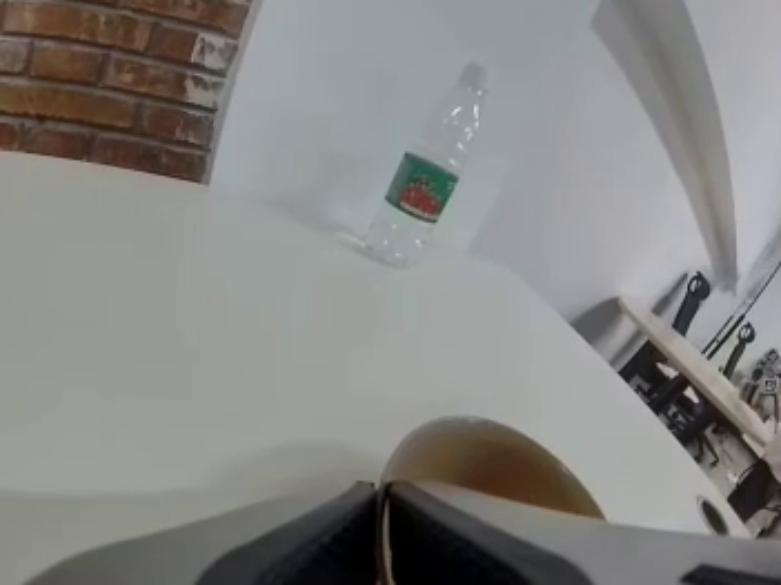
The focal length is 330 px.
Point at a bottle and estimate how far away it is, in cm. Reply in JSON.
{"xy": [428, 170], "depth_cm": 31.6}
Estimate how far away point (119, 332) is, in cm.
16.0
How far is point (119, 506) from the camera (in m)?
0.102
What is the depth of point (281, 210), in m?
0.382
